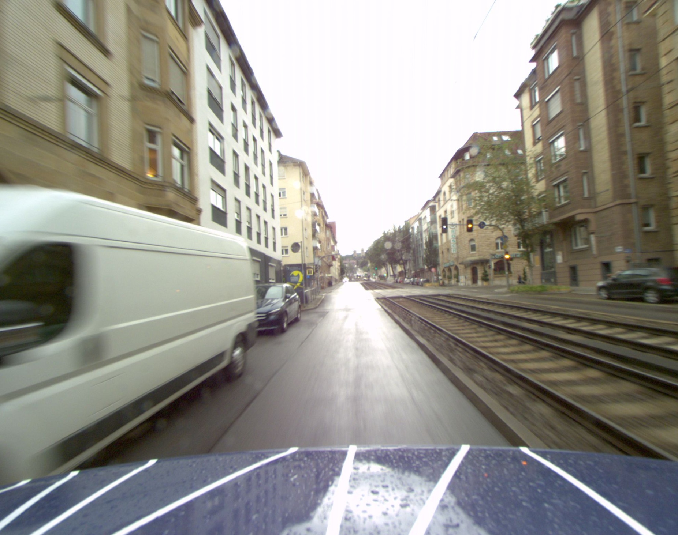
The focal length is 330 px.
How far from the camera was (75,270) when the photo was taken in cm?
266

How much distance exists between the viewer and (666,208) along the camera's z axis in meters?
19.2

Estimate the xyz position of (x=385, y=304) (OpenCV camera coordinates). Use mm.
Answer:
(3845, 3017, 26763)

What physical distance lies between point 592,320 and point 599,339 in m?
3.44

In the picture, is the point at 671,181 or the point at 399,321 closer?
the point at 399,321

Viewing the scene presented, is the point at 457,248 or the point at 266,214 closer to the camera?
the point at 266,214

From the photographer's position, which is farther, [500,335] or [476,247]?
[476,247]

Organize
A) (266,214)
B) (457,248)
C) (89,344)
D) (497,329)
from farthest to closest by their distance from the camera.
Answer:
(457,248), (266,214), (497,329), (89,344)

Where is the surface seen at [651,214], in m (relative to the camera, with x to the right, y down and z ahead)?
(18.91, -3.20, 19.37)

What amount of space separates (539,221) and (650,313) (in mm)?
11946

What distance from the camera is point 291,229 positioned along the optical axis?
47.6 meters

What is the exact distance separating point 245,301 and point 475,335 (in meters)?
7.69

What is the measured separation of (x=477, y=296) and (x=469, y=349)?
2259 cm

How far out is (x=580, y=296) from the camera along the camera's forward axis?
21.3 metres

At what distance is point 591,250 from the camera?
2205 centimetres

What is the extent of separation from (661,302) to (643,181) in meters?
11.8

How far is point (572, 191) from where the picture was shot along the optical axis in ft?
73.3

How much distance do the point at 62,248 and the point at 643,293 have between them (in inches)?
696

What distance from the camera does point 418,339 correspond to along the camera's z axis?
33.8 feet

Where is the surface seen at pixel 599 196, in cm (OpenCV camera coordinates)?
(1704, -460, 2115)

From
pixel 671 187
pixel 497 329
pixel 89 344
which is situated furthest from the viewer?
pixel 671 187

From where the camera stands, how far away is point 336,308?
19.2 m

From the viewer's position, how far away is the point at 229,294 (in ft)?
17.6
